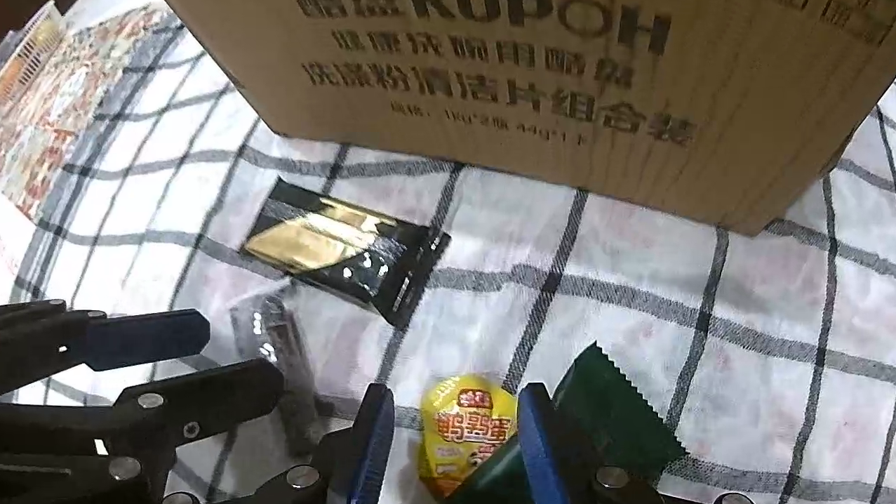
(1) 24 millimeters wide hole, the small yellow pouch pass or not
Solution: No
(2) Tell me the distance between the small yellow pouch at column 458, row 431 and the open brown cardboard box at column 518, row 6. (in mm) A rough figure will do.
Solution: 120 millimeters
